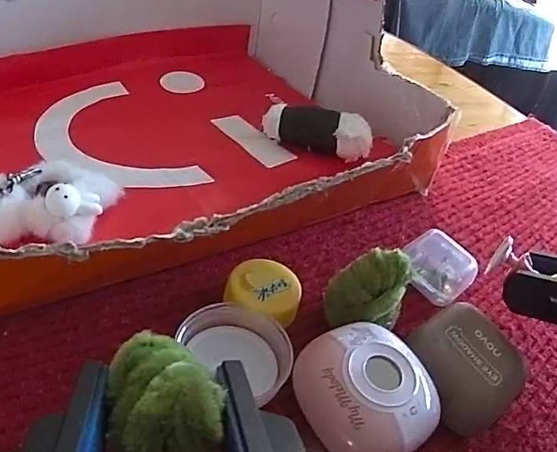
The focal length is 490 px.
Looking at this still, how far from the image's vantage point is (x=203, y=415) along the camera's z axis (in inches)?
3.79

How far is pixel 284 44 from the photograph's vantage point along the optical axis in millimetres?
373

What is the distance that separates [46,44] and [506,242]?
1.036 feet

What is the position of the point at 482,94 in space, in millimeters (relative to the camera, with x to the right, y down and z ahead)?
(238, -147, 507)

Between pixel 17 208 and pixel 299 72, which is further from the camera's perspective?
pixel 299 72

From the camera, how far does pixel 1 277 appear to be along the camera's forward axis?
0.450 ft

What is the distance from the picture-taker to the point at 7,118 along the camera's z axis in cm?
26.8

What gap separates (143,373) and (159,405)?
0.035 ft

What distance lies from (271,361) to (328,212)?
91mm

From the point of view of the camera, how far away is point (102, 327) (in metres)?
0.171

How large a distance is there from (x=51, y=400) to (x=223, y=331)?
0.068 metres

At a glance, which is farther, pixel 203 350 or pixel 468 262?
pixel 468 262

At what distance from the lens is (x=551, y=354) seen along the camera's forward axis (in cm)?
21.3

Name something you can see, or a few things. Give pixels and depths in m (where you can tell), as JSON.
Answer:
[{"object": "orange cardboard box", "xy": [162, 258]}, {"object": "white plush", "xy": [51, 211], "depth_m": 0.180}, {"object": "green pom", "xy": [166, 409], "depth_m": 0.096}, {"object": "small clear box", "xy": [443, 266]}, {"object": "pink case", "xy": [368, 393], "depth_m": 0.146}, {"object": "brown eye-shadow compact", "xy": [471, 369], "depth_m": 0.170}]

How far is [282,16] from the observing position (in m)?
0.366

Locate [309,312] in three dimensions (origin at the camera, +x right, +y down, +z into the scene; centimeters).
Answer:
(1.3, 3.5, 20.0)

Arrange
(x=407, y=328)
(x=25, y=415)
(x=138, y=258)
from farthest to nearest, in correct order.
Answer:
(x=407, y=328) > (x=138, y=258) > (x=25, y=415)

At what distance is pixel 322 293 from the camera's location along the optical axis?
210mm
